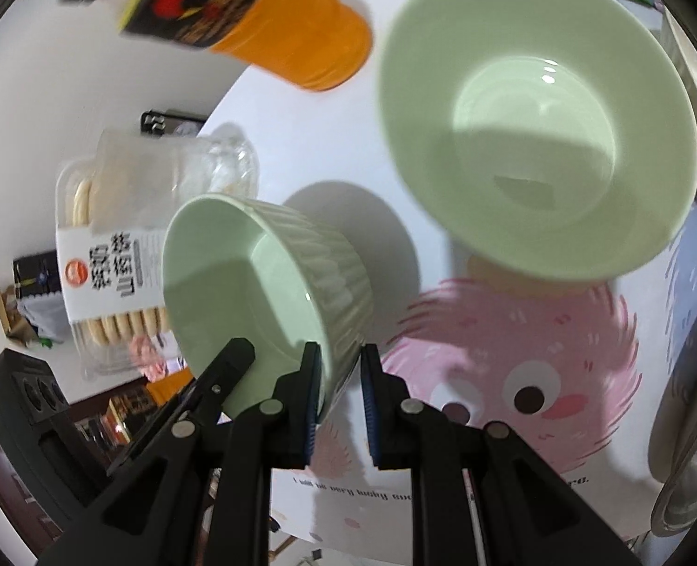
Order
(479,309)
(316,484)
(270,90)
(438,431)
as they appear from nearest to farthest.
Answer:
(438,431)
(479,309)
(270,90)
(316,484)

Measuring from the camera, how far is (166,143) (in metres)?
0.143

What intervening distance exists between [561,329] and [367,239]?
114 mm

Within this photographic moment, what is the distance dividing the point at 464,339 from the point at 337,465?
0.173 meters

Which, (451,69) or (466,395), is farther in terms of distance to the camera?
(466,395)

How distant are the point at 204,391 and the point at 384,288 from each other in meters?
0.108

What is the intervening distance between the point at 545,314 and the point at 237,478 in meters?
0.136

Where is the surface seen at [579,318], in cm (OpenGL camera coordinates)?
(11.0, -1.7, -10.2)

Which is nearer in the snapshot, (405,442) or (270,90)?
(405,442)

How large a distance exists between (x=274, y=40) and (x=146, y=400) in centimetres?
31.7

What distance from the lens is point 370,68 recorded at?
12.7cm

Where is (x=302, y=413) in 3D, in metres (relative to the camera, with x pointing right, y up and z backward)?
(-0.013, -0.038, -0.076)

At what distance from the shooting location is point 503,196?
112 millimetres

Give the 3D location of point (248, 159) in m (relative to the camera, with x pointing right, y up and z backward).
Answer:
(-0.073, 0.090, -0.187)

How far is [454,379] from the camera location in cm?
14.5

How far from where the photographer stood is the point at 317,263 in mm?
95

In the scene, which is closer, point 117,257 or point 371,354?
point 371,354

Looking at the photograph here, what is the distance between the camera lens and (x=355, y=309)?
0.368ft

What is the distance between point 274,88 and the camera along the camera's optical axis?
0.541ft

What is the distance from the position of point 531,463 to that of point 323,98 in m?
0.195

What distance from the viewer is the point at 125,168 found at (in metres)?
0.118

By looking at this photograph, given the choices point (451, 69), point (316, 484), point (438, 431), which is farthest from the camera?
point (316, 484)

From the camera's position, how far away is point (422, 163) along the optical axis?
94 millimetres
